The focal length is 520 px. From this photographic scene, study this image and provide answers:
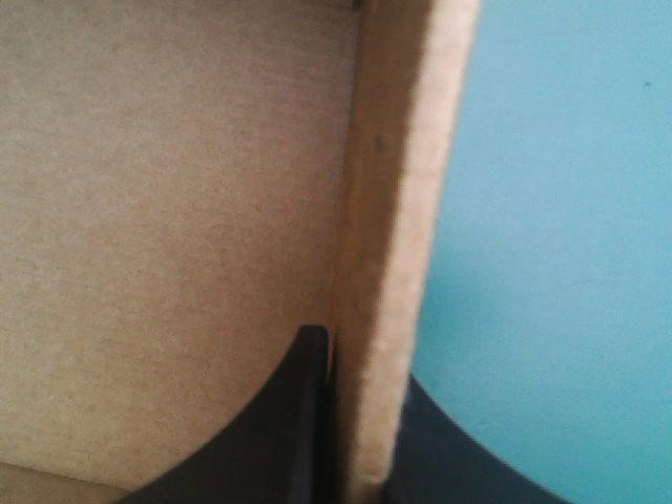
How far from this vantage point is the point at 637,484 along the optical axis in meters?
0.178

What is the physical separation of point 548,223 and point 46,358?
6.97 inches

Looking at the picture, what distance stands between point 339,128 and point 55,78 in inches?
3.50

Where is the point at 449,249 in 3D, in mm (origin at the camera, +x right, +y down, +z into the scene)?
(39, 7, 176)

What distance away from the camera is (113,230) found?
172mm

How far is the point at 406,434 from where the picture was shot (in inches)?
2.98

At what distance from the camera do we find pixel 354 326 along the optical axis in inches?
3.27

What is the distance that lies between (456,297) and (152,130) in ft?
0.372

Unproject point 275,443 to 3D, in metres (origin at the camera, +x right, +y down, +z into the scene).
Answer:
(-0.008, 0.030, 0.073)

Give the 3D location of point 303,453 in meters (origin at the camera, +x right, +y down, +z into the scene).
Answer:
(-0.004, 0.031, 0.071)

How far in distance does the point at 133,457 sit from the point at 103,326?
0.049 metres

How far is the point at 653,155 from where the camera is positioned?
0.171 m

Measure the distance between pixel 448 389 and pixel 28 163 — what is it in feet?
0.515

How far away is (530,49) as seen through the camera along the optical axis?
0.560 feet

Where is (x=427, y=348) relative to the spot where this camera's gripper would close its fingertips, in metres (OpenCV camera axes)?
(0.031, 0.009, 0.056)

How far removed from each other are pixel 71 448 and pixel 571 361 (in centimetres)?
17.6

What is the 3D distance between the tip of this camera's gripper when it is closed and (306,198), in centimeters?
6.2

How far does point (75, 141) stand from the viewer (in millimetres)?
166

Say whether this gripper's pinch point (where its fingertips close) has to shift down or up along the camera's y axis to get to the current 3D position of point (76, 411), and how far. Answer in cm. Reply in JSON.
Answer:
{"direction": "down", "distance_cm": 3.2}

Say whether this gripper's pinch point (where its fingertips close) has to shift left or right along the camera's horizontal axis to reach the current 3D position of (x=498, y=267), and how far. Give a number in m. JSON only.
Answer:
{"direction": "right", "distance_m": 0.054}

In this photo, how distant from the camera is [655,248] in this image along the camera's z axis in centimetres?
17.3

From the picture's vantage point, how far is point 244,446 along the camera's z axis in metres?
0.072
